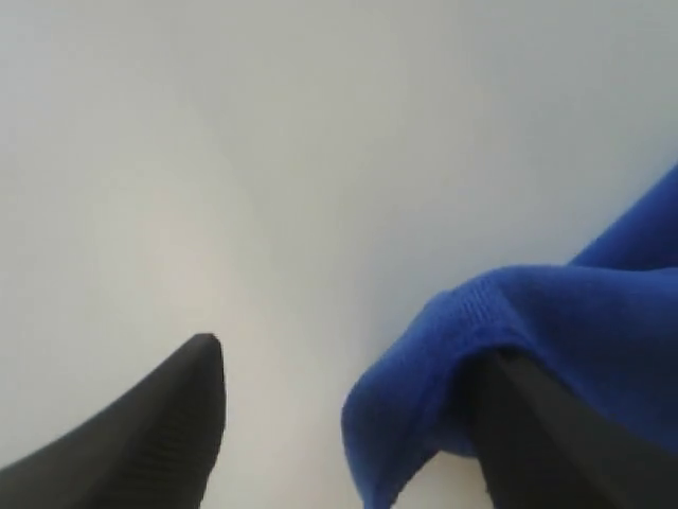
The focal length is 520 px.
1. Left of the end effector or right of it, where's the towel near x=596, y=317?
right
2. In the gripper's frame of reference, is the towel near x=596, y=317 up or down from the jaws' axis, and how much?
0.6 centimeters up
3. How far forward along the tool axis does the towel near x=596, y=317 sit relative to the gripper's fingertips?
1.3 centimeters
